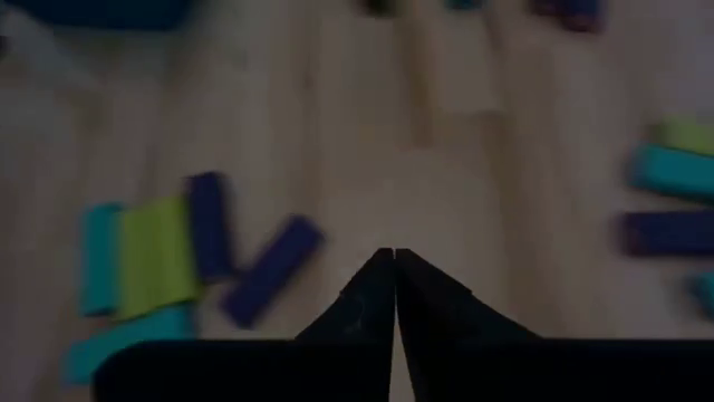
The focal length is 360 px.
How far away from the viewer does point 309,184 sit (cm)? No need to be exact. Roughly 26 cm.
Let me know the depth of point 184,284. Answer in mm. Roughly 230 mm.
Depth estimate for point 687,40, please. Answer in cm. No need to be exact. Roughly 26 cm.
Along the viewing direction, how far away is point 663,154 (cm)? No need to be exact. Roughly 22 cm.
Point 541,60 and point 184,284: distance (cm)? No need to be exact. Roughly 30 cm.
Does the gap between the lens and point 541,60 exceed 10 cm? Yes.
